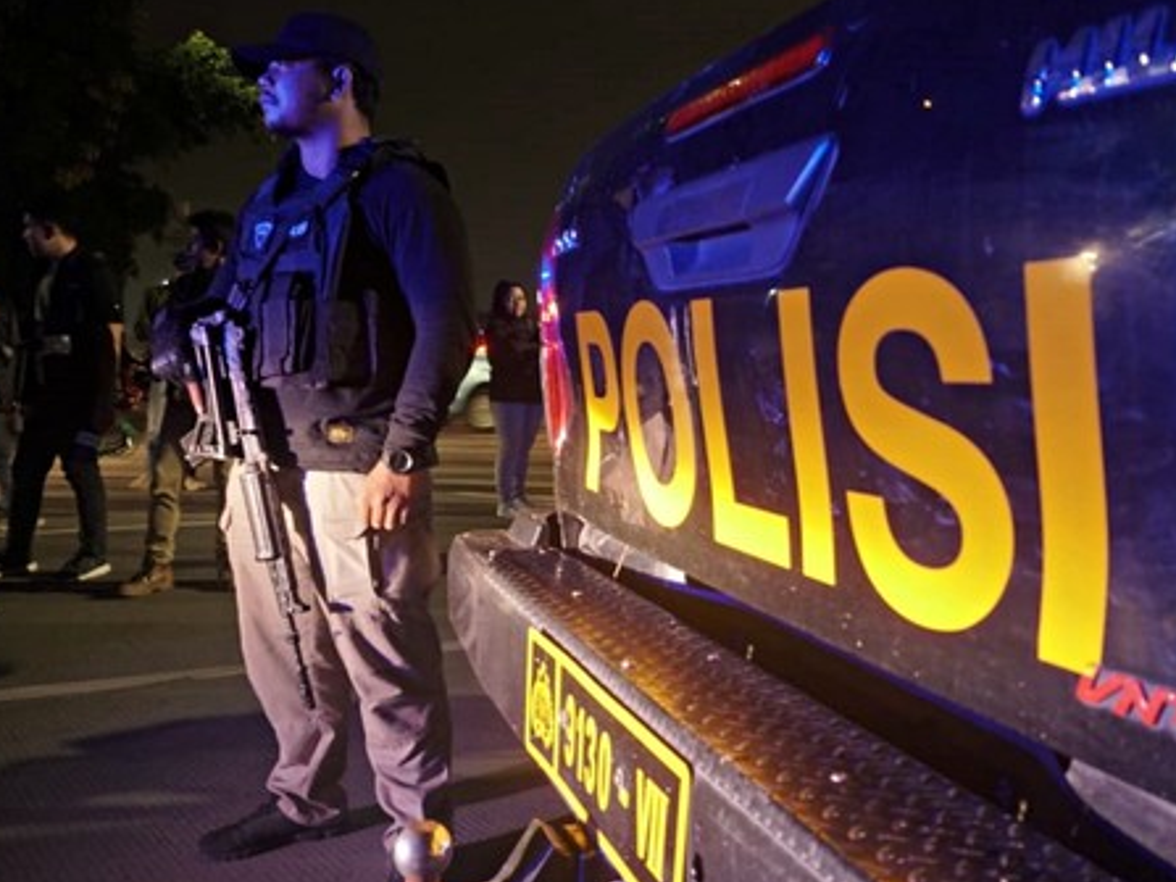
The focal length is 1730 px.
In camera coordinates, the man standing on street at (x=345, y=441) has a depth of 3.61 m.
In camera coordinates, the rifle at (x=243, y=443) has a depth of 3.76 m.
In camera coordinates, the officer's black cap at (x=314, y=46) has a depth of 3.67 m.
The distance separating the rifle at (x=243, y=443) and the man standing on street at (x=345, y=441) is roughly 0.29 m.
Measured across, the rifle at (x=243, y=443) comes to 0.17 m.
Taking its longest dimension, the officer's black cap at (x=314, y=46) measures about 0.30 m.
Measured along its longest side, the man standing on street at (x=345, y=441) is about 1.71 m.
